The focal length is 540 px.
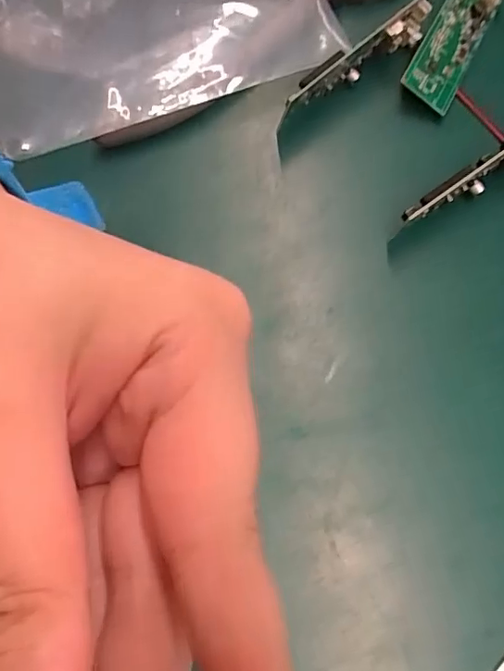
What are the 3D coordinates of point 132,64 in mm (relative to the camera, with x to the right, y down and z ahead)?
(-44, -100, 195)

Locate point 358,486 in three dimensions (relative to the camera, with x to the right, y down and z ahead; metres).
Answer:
(0.034, 0.048, 0.174)

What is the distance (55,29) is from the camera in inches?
8.21

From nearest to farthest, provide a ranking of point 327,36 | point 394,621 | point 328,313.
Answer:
point 394,621 → point 328,313 → point 327,36

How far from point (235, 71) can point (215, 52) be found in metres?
0.01

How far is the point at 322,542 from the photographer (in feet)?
0.55

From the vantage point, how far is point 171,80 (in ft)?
0.64

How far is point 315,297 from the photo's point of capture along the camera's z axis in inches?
7.43

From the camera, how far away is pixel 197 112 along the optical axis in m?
0.20

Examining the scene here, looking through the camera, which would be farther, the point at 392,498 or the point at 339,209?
the point at 339,209

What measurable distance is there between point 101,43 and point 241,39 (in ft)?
0.17

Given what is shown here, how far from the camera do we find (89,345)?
0.09 metres

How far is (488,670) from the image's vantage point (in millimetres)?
159

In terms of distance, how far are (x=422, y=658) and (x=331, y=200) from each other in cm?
15.0

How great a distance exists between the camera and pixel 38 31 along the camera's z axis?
0.21 metres

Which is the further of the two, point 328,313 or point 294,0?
point 294,0

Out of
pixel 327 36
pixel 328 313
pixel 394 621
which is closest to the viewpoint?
pixel 394 621

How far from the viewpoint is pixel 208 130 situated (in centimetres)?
20.7

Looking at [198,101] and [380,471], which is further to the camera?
[198,101]

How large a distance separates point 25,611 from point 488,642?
0.14m

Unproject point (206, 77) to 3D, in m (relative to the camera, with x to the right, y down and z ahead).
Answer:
(-0.017, -0.096, 0.197)

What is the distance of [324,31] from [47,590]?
0.21 metres

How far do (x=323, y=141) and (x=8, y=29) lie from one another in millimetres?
132
